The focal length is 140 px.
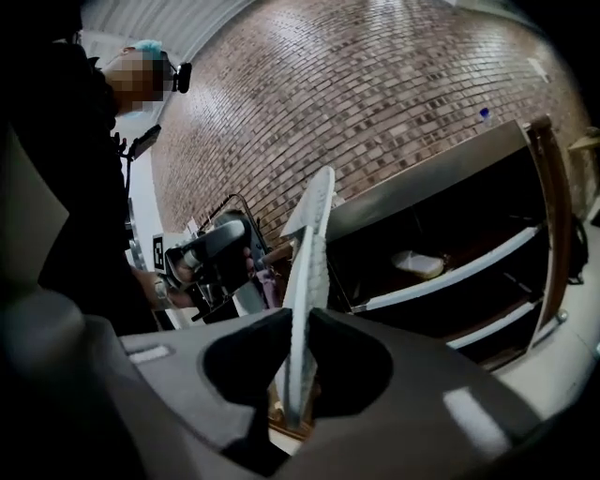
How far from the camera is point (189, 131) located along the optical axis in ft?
4.18

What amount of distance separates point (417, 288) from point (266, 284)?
2.134 feet

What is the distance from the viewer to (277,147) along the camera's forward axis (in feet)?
2.87

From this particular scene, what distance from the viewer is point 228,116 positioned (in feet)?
3.24

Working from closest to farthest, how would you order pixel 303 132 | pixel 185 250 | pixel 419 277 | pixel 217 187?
pixel 185 250 < pixel 419 277 < pixel 303 132 < pixel 217 187

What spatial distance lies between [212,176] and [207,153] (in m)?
0.29

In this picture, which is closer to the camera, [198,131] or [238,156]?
[238,156]

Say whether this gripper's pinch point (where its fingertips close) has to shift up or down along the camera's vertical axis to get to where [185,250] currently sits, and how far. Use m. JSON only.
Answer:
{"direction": "up", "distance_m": 0.038}

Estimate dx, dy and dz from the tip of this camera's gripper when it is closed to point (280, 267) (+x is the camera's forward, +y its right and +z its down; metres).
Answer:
(0.402, -0.069, 0.049)

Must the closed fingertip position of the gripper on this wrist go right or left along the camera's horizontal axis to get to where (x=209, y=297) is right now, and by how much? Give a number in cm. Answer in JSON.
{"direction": "left", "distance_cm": 12.5}

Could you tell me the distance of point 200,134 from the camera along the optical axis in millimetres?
1190

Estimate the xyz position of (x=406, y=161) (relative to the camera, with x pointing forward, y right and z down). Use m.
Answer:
(0.596, 0.561, -0.418)

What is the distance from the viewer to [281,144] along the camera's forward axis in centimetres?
85.6

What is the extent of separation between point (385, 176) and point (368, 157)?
0.14 metres

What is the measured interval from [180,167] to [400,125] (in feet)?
7.90

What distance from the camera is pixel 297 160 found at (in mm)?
838

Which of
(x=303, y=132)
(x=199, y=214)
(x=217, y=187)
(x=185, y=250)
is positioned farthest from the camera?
(x=199, y=214)

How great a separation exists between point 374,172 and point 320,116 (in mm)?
491

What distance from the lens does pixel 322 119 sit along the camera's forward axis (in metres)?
0.71

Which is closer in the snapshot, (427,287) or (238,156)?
(427,287)

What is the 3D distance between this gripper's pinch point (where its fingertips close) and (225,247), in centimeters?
11.6

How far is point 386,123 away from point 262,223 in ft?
3.42

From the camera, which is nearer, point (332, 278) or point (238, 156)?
point (332, 278)

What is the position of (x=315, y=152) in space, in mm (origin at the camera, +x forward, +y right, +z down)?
(783, 86, -537)

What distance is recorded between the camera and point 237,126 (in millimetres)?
967

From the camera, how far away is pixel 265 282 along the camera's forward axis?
71.6cm

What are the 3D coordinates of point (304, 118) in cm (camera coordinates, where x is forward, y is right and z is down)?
(75.5, 1.8, -79.2)
